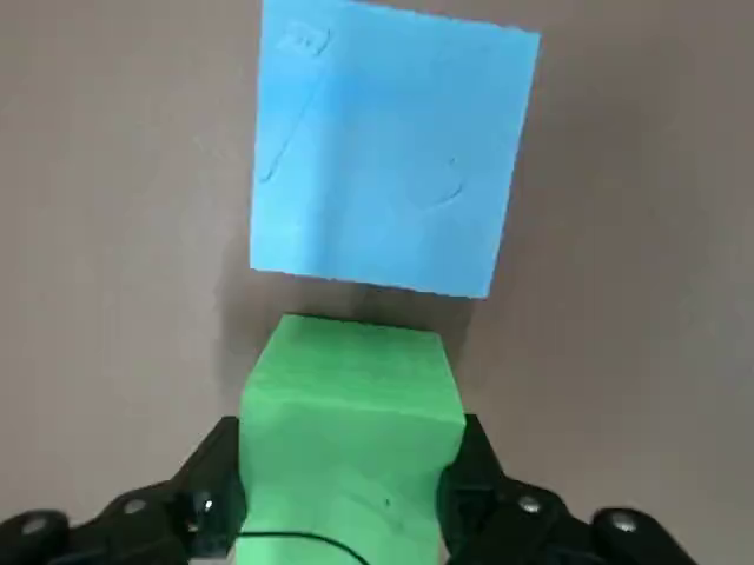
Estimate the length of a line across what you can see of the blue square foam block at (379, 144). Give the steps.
Actual size ≈ 5.9 cm
Edge pixels: (255, 128), (513, 163)
Apparent size = √((513 - 255)² + (163 - 128)²) = 260 px
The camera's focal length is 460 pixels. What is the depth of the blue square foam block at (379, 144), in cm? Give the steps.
Distance = focal length × actual size / apparent size = 460 × 5.9 / 260 = 10.4 cm
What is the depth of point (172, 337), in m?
0.175
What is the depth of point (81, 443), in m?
0.186
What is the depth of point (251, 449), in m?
0.116
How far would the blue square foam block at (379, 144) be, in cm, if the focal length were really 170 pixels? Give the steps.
Distance = focal length × actual size / apparent size = 170 × 5.9 / 260 = 3.9 cm
